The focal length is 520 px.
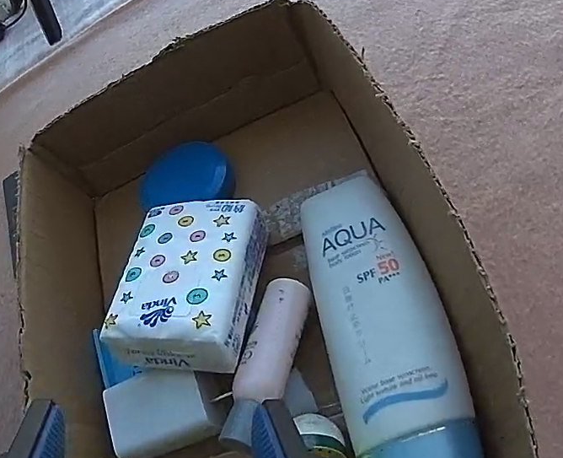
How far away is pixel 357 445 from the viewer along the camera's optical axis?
171 mm

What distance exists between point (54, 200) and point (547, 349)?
0.832ft

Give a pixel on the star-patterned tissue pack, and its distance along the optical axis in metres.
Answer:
[192,285], 0.201 metres

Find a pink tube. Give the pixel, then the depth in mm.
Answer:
(272, 336), 202 mm

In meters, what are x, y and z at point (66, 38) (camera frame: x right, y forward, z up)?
(-0.185, 0.420, 0.177)

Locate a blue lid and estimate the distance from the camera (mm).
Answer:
(188, 175), 263 mm

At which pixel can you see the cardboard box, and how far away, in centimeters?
(36, 285), 22.0 centimeters

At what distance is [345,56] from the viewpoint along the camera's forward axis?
0.22 metres

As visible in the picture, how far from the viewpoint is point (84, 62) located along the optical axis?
0.38 meters

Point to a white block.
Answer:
(158,420)

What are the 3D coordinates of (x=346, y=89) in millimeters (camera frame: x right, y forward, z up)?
(33, 244, 66)

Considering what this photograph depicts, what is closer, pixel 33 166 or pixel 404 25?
pixel 33 166

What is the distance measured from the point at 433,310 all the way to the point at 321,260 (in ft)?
0.17

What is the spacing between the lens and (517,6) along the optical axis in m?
0.27

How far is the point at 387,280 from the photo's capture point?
0.639 ft

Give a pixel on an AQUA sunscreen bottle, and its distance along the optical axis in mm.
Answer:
[390,319], 185 mm

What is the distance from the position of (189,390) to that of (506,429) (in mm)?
124

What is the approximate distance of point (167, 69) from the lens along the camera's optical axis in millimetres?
251

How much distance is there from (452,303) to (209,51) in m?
0.16

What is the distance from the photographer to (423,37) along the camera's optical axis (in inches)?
11.21

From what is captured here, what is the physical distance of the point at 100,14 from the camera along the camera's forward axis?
0.42 meters

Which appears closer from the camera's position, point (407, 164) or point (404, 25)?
point (407, 164)

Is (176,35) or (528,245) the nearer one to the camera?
(528,245)
